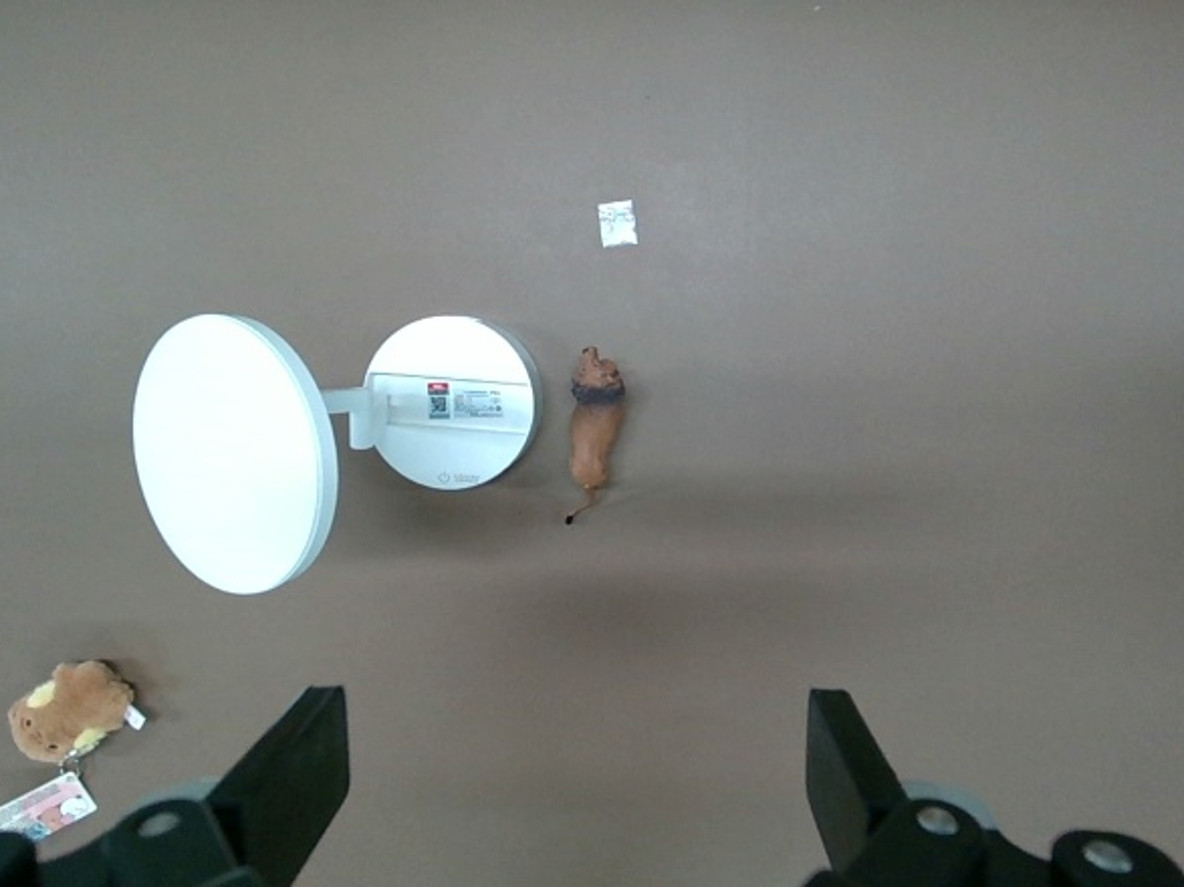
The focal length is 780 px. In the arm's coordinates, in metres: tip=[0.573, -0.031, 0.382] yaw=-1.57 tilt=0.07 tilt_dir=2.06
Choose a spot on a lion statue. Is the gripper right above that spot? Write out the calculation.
Lion statue: at (594, 440)
Going straight down, the gripper lands at: (652, 432)
Gap right in the picture ≈ -0.036 m
Gap up in the picture ≈ 0.002 m
Picture right, in the arm's axes = (cos(yaw), sin(yaw)) = (cos(-1.57), sin(-1.57)) = (0.001, -1.000)
Picture up, in the arm's axes = (-sin(yaw), cos(yaw)) = (1.000, 0.001)
Move = gap right × picture right + gap up × picture up = -0.036 × (0.001, -1.000) + 0.002 × (1.000, 0.001) = (0.002, 0.036) m
Target = tip + move = (0.573, -0.031) + (0.002, 0.036) = (0.575, 0.005) m
Length of the move = √(0.002² + 0.036²) = 0.036 m
Lined up (within 0.02 m)? 0.036 ≥ 0.02, so no
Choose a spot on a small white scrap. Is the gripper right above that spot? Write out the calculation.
Small white scrap: at (618, 222)
Going straight down, the gripper lands at: (652, 432)
Gap right in the picture ≈ -0.022 m
Gap up in the picture ≈ 0.145 m
Picture right, in the arm's axes = (cos(yaw), sin(yaw)) = (cos(-1.57), sin(-1.57)) = (0.001, -1.000)
Picture up, in the arm's axes = (-sin(yaw), cos(yaw)) = (1.000, 0.001)
Move = gap right × picture right + gap up × picture up = -0.022 × (0.001, -1.000) + 0.145 × (1.000, 0.001) = (0.145, 0.022) m
Target = tip + move = (0.573, -0.031) + (0.145, 0.022) = (0.718, -0.009) m
Length of the move = √(0.145² + 0.022²) = 0.147 m
Lined up (within 0.02 m)? 0.147 ≥ 0.02, so no
